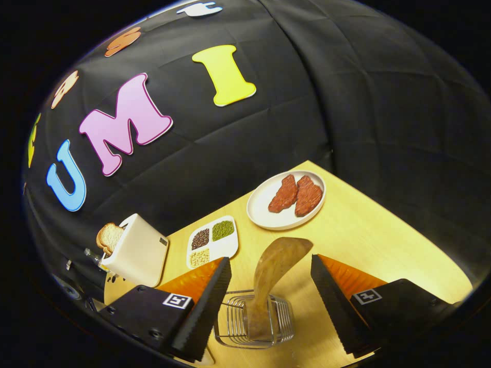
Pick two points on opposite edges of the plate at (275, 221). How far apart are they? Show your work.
Physical size ~ 20.5 cm
Edges: (247, 213), (325, 187)
Apparent size = sqrt((325 - 247)**2 + (213 - 187)**2) = 82 px
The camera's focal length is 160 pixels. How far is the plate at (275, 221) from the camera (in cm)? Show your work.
Distance from the camera = focal length * physical size / apparent size = 160 * 20.5 / 82 = 40.0 cm
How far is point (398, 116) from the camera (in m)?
0.425
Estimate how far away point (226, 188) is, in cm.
63.9
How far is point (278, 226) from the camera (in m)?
0.337
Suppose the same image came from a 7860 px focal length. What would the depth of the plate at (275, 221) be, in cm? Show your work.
Distance from the camera = focal length * physical size / apparent size = 7860 * 20.5 / 82 = 1965.0 cm
